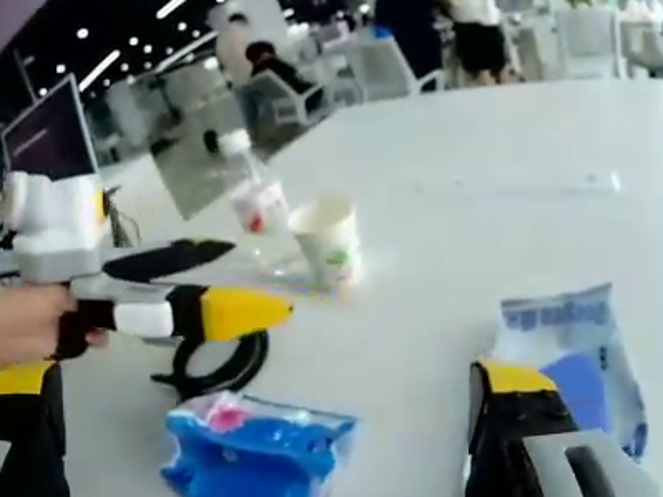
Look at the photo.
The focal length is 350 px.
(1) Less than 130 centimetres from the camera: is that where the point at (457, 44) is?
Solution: No
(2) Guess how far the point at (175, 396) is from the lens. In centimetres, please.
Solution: About 29.2 centimetres from the camera.
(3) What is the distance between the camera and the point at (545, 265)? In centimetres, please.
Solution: Somewhere near 29.7 centimetres.
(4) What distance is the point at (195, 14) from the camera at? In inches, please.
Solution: I'd estimate 154.5 inches.
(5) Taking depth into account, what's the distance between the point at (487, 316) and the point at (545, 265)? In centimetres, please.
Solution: It's about 8.6 centimetres.
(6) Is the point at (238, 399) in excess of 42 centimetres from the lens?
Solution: No
